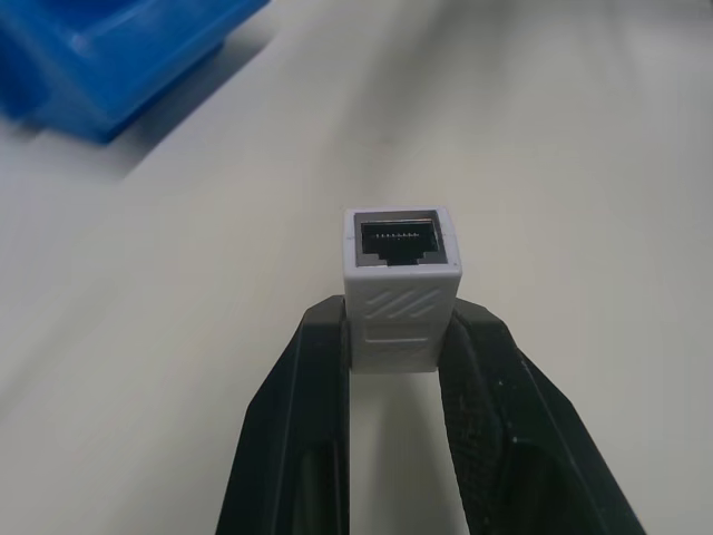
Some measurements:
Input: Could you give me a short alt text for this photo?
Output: Black gripper fingers hold a small white piece with a socket in its end above a pale surface.
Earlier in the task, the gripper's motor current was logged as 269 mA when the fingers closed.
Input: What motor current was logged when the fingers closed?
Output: 269 mA
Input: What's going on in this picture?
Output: Two dark gripper fingers are pinching a small white block with a network-style socket over a pale surface, with a blurry blue object in the upper left corner.
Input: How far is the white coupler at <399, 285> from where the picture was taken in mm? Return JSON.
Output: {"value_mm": 77}
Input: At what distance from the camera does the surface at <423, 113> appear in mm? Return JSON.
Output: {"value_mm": 207}
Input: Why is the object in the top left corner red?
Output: It's not red; it's blue.
